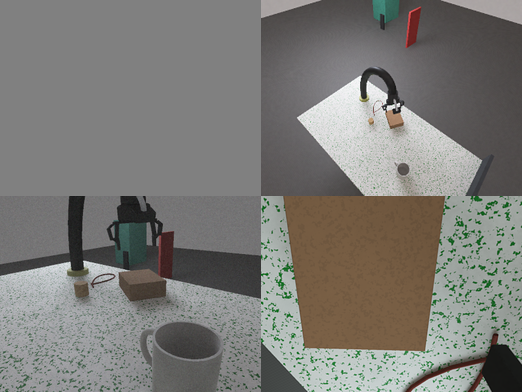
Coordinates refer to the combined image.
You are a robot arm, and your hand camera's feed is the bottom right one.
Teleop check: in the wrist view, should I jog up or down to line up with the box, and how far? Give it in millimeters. Up: 6 millimeters
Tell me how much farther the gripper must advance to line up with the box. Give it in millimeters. Around 85 millimeters
